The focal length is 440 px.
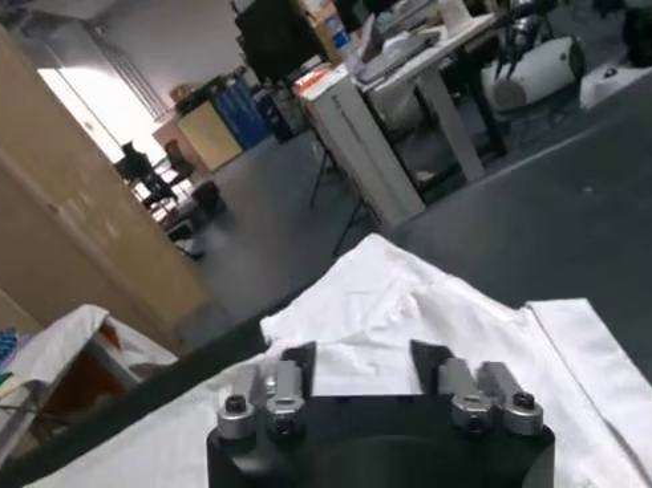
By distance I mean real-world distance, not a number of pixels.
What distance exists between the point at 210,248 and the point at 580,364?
4.310 m

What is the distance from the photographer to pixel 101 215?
7.287 ft

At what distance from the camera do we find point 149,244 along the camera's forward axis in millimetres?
2477

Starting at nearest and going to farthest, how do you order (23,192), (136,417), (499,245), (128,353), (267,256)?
1. (499,245)
2. (136,417)
3. (128,353)
4. (23,192)
5. (267,256)

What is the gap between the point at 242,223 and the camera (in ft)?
14.673

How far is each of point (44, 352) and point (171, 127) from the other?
585.7 cm

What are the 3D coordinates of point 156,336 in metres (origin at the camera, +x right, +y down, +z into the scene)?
(-0.853, 0.465, 2.221)

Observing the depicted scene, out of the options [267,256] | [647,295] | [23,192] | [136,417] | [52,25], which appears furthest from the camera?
[52,25]

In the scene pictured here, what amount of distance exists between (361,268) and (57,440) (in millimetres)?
435

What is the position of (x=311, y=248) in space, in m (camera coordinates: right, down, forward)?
(-0.094, 0.032, 2.938)

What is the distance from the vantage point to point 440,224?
47.2cm

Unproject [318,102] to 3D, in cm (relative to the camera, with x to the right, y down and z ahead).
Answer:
(-1.9, -35.5, 110.5)

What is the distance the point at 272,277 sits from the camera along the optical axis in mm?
2889

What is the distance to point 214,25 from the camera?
5966 mm

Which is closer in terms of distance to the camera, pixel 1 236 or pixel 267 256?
pixel 1 236

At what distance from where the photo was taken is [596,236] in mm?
327

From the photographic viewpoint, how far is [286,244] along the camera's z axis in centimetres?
325.5

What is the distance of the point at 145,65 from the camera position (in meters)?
6.149

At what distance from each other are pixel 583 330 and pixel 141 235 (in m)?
2.476

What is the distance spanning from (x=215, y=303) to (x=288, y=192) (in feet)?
6.329

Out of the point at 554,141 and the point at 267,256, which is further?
the point at 267,256

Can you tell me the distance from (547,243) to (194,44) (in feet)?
21.697

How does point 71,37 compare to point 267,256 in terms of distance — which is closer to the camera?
point 267,256
